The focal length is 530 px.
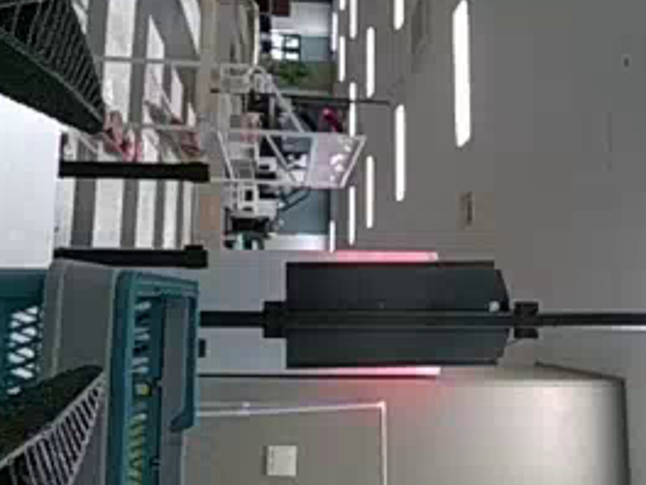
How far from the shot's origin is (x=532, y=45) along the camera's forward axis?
11.279 feet

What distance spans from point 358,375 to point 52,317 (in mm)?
2078

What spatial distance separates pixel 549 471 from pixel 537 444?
0.409 feet

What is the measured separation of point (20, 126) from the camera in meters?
0.690

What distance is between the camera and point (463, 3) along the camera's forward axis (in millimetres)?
4713

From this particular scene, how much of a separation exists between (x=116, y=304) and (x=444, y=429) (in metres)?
2.198

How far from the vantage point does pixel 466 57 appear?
15.120ft

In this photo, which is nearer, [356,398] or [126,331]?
[126,331]

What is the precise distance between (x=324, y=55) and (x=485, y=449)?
630.5 cm

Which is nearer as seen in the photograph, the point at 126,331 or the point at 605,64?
the point at 126,331

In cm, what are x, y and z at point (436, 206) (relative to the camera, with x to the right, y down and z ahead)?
(112.4, -35.1, 530.0)

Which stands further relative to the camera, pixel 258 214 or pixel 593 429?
pixel 258 214

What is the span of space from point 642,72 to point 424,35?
12.375ft

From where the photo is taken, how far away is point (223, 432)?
2265mm

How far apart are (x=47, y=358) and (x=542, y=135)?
336.2cm

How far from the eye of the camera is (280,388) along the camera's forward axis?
2301 mm

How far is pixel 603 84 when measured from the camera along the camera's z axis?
8.698ft

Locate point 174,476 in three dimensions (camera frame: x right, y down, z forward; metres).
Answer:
(-0.176, 0.278, 0.620)

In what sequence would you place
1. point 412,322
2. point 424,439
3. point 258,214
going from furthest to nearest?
1. point 258,214
2. point 424,439
3. point 412,322

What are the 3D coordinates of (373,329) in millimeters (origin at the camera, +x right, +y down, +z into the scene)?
(152, 265, 1620)

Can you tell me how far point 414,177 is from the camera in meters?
6.210

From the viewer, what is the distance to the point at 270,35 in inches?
292.94

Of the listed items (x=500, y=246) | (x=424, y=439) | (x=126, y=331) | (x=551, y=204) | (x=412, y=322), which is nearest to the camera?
(x=126, y=331)
